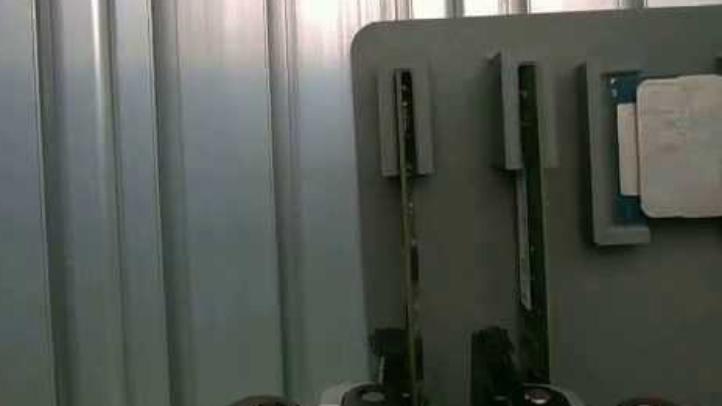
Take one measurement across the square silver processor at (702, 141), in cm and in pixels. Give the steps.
Physical size ~ 4.3 cm
Endpoints: (699, 75), (706, 216)
Size in pixels = sqrt((706 - 699)**2 + (216 - 75)**2) = 141 px
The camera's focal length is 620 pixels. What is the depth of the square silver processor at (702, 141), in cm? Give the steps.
Depth = focal length * physical size / size in pixels = 620 * 4.3 / 141 = 18.9 cm
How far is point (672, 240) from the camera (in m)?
0.200
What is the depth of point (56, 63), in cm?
21.0
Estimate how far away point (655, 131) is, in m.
0.187
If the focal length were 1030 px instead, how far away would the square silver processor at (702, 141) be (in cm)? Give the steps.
Depth = focal length * physical size / size in pixels = 1030 * 4.3 / 141 = 31.4 cm
